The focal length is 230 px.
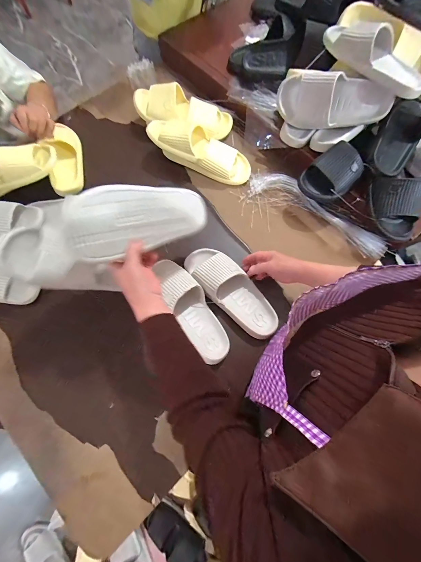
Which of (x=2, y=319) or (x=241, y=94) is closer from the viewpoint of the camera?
(x=2, y=319)

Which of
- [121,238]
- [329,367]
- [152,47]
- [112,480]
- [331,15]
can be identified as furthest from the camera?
[152,47]

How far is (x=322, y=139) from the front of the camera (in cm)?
62.0

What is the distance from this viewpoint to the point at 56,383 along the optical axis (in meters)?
0.526

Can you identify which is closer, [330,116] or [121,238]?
[121,238]

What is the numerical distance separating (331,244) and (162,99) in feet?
2.012

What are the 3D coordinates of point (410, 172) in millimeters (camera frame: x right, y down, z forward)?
(533, -287, 621)

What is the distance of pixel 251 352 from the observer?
1.788 ft

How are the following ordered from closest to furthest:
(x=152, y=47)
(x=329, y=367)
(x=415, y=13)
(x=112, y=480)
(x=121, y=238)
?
(x=329, y=367), (x=121, y=238), (x=112, y=480), (x=415, y=13), (x=152, y=47)

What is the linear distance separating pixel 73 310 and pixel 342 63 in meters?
0.854

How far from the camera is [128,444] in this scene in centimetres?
49.3

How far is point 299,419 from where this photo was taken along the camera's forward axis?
0.191 meters

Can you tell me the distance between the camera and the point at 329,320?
0.281 m

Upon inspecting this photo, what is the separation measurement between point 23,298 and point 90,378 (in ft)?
0.819

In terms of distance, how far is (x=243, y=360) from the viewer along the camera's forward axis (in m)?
0.538

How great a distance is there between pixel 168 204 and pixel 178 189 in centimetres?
4.5

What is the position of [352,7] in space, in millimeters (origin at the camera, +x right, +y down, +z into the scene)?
(331, -633, 548)

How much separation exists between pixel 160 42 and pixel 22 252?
839mm

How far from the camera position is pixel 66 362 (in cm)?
53.3

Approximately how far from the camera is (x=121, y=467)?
478mm

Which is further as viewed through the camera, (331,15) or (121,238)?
(331,15)

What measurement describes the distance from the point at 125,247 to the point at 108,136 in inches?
22.38

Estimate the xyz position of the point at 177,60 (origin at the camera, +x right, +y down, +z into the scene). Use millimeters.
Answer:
(-108, -735, 793)
